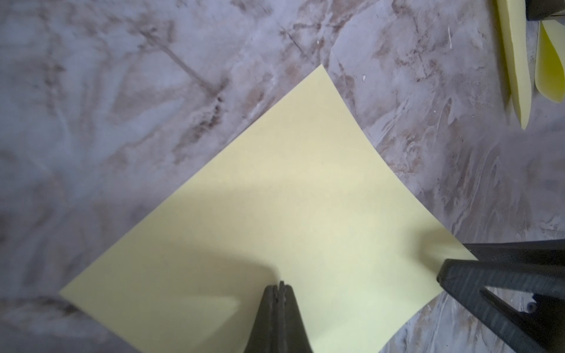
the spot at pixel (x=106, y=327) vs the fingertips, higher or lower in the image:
lower
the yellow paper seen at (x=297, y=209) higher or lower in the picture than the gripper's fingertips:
higher
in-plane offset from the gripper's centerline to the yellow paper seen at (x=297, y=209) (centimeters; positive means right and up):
0.9, 3.0
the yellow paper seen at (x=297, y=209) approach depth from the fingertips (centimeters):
2.3
